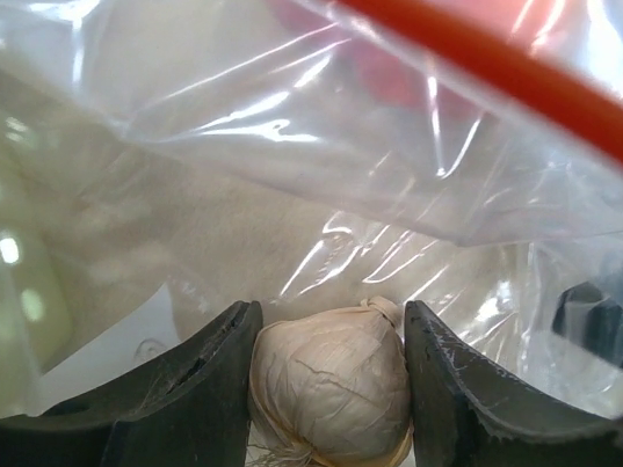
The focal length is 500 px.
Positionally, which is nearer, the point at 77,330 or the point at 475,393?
the point at 475,393

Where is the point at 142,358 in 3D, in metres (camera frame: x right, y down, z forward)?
(-0.050, 0.038, 0.155)

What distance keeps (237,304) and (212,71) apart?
68 mm

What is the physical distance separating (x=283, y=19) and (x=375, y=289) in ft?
0.284

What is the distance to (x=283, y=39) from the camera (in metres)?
0.150

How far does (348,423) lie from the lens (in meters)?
0.119

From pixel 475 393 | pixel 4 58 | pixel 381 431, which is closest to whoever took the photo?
pixel 475 393

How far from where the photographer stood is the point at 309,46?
150mm

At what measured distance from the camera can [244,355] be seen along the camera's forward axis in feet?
0.396

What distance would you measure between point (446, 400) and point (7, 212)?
0.419ft

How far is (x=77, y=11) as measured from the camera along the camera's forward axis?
0.473 ft

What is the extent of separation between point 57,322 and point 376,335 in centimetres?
9.2

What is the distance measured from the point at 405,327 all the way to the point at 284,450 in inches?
1.73

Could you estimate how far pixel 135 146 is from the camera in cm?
14.7

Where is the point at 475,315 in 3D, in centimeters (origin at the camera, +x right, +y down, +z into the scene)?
(5.3, 2.7, 15.7)

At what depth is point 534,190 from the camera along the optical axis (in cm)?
15.5

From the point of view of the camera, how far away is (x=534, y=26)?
0.506 feet

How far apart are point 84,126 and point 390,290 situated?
0.101 meters

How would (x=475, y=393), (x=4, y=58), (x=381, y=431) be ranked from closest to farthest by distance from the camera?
(x=475, y=393) → (x=381, y=431) → (x=4, y=58)

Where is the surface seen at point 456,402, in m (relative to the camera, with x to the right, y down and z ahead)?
(0.022, 0.026, 0.075)

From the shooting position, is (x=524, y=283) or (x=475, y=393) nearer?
(x=475, y=393)

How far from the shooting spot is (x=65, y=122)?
14.5cm

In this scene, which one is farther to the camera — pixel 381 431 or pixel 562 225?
pixel 562 225
